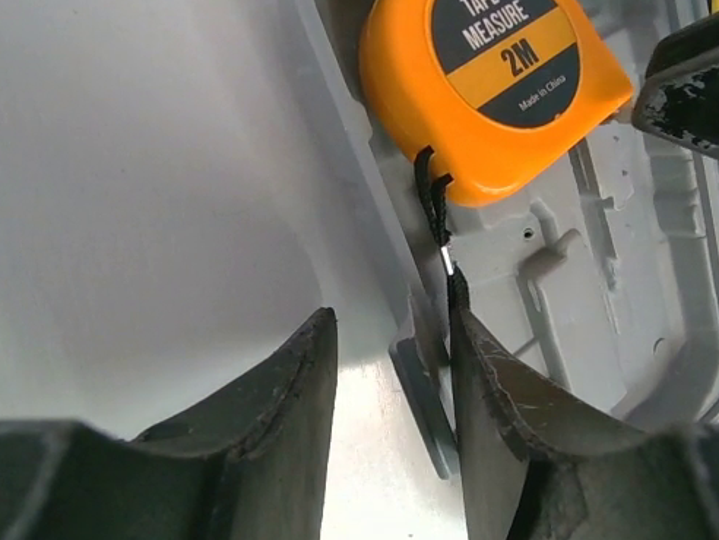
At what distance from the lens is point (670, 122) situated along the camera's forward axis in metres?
0.12

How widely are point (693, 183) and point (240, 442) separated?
18.3cm

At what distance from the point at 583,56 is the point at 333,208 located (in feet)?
0.24

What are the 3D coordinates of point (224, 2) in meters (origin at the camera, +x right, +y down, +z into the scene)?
(-0.031, -0.061, 0.131)

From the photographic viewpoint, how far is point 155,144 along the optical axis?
0.13 metres

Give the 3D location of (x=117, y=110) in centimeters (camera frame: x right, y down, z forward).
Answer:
(-5.2, -3.4, 12.5)

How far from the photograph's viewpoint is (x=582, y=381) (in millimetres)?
183

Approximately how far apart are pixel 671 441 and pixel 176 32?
12.8 cm

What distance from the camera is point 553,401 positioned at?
0.281 ft

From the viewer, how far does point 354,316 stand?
0.16 m

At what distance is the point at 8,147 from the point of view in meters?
0.12

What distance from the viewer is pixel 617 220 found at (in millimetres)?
182

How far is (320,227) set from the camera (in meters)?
0.15

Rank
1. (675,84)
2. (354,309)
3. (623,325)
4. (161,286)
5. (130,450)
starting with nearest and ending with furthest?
(130,450), (675,84), (161,286), (354,309), (623,325)

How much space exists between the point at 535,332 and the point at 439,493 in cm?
6.1

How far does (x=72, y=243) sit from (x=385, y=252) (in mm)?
70

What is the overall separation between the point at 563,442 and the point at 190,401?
10.2 cm

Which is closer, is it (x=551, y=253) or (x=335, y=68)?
(x=335, y=68)

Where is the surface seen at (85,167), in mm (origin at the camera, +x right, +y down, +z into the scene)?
(-58, -22, 124)

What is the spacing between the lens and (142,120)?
0.419 feet

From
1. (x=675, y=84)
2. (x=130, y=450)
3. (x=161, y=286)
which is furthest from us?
(x=161, y=286)

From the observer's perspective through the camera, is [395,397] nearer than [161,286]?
No

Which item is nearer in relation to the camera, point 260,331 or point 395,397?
point 260,331
